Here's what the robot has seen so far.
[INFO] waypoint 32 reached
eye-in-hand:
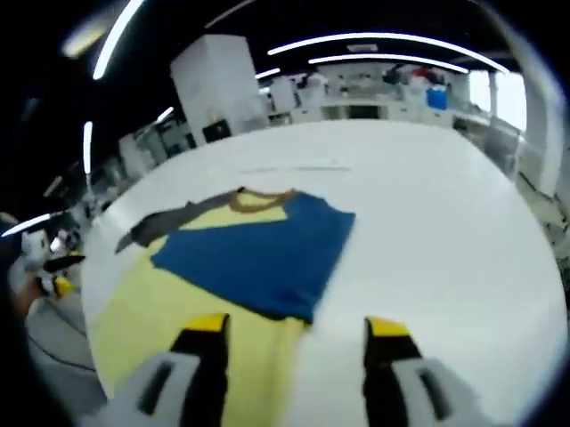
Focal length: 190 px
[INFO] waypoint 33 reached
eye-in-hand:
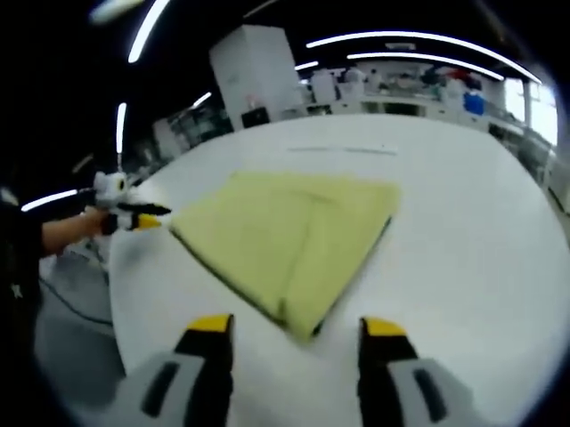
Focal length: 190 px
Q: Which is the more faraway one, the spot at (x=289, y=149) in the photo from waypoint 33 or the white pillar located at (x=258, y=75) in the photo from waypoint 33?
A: The white pillar located at (x=258, y=75) in the photo from waypoint 33.
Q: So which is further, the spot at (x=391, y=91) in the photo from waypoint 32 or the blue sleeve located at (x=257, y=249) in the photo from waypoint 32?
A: The spot at (x=391, y=91) in the photo from waypoint 32.
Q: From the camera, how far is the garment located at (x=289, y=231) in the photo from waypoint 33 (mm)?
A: ~212 mm.
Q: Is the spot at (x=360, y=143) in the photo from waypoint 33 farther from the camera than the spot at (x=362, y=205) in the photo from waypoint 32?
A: Yep.
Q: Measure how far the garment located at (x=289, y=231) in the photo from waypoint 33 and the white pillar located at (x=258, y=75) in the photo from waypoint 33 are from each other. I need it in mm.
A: ~2913 mm.
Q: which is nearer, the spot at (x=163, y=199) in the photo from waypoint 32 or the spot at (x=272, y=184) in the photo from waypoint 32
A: The spot at (x=272, y=184) in the photo from waypoint 32.
